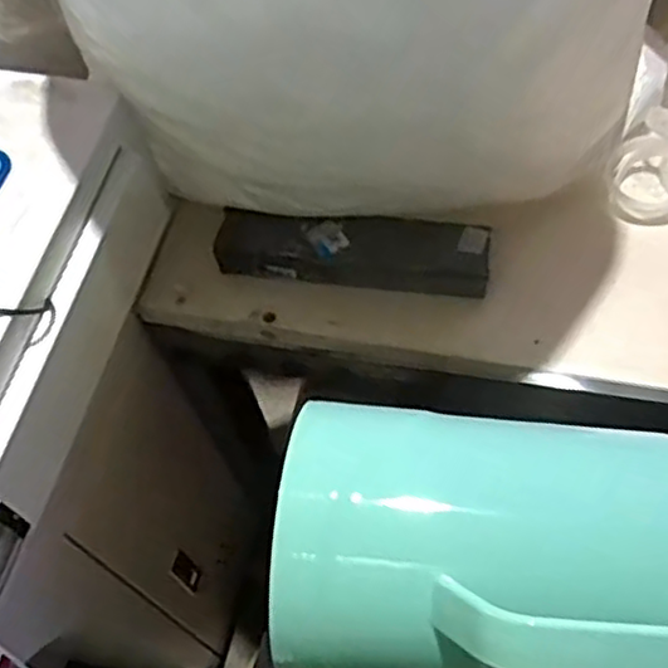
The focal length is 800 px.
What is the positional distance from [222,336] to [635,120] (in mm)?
385

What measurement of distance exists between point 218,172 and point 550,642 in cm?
40.0

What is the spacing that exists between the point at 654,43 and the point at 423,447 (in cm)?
47.5

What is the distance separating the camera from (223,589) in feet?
2.820

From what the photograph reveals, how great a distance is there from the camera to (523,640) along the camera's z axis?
275 millimetres

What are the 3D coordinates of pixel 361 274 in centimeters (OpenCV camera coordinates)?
(2.2, -4.2, 59.2)

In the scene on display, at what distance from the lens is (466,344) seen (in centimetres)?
56.6

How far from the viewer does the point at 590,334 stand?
566 mm

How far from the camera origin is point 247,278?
2.000 ft

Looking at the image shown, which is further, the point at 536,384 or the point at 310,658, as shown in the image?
the point at 536,384

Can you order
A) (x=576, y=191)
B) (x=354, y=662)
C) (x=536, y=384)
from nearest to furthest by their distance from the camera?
(x=354, y=662) < (x=536, y=384) < (x=576, y=191)

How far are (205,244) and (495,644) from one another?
16.48 inches

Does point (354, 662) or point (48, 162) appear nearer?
point (354, 662)

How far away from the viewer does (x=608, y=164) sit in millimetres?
650

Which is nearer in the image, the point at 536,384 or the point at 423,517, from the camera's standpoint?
the point at 423,517

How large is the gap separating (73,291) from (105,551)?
0.358m

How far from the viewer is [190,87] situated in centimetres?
46.9

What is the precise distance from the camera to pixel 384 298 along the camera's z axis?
1.944 feet

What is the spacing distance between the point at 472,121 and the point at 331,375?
0.230 meters

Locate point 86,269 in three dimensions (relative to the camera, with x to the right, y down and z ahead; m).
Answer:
(-0.151, -0.037, 0.522)

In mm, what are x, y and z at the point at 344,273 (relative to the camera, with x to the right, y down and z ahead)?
(9, -42, 593)

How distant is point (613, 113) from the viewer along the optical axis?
0.606m

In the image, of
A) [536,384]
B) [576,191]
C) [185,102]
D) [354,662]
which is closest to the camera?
[354,662]
